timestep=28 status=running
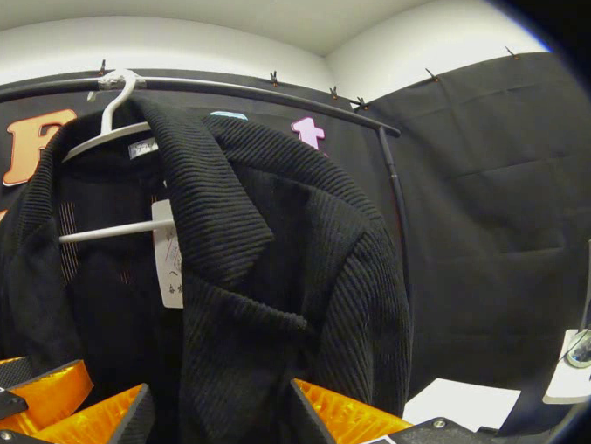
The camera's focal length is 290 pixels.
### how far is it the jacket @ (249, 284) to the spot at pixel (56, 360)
around 196 mm

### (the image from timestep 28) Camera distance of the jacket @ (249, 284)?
around 155 mm

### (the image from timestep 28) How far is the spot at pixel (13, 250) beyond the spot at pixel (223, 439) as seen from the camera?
around 44 mm

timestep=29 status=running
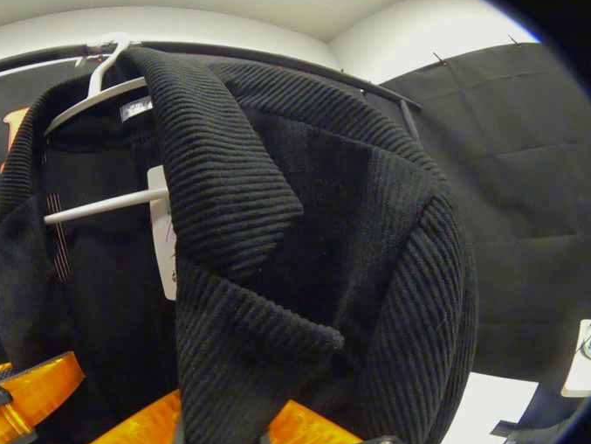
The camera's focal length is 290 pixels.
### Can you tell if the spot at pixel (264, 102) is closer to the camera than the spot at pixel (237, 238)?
no

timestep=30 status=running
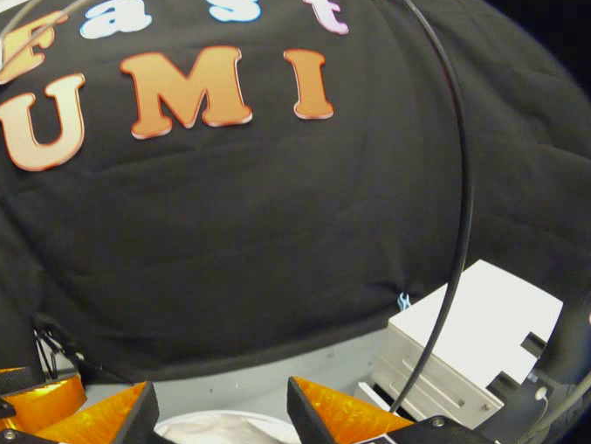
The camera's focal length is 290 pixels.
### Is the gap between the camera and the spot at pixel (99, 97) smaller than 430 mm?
no

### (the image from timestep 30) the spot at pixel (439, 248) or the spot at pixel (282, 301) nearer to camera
the spot at pixel (282, 301)

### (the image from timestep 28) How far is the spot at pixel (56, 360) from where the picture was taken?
around 144 mm

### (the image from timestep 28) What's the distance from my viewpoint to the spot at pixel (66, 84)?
around 197 mm

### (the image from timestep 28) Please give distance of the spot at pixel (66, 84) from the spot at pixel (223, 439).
around 400 mm

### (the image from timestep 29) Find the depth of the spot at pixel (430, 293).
around 102 mm

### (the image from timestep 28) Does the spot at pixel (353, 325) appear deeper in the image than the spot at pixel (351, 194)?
no

